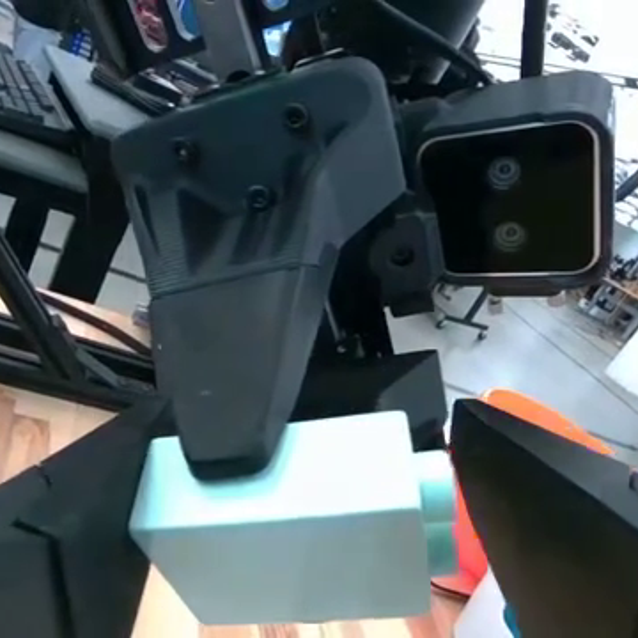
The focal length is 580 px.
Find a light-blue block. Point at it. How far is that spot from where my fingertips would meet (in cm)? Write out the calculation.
Where the fingertips would meet: at (317, 420), depth: about 10.9 cm
Light-blue block: at (286, 546), depth: about 7.7 cm
Forward = object depth - fingertip depth = 7.7 - 10.9 = -3.2 cm
Right of the fingertips: about -0.7 cm
Down from the fingertips: about 1.2 cm
Straight-line distance = sqrt(forward^2 + right^2 + down^2) = sqrt((-3.2)^2 + (-0.7)^2 + 1.2^2) = 3.5 cm
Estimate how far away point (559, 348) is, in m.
5.03
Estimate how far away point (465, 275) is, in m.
0.16
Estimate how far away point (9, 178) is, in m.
0.74
